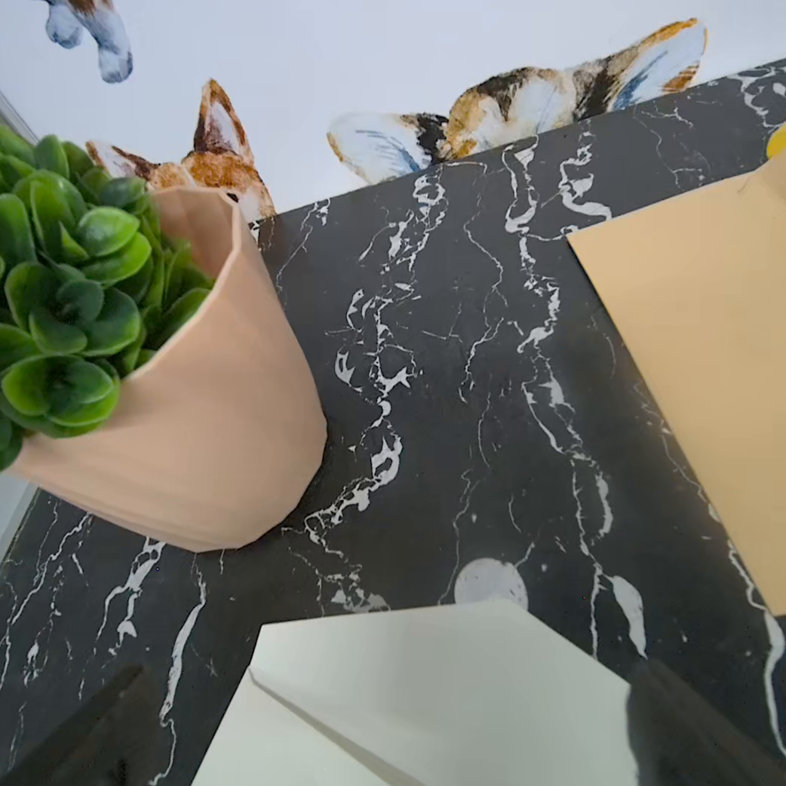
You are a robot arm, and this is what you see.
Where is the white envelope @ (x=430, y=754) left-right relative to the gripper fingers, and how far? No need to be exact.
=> Right 12 millimeters.
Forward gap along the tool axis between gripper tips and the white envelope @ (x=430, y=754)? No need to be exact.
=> Approx. 44 millimeters.
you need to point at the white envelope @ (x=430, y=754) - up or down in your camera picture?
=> Down.
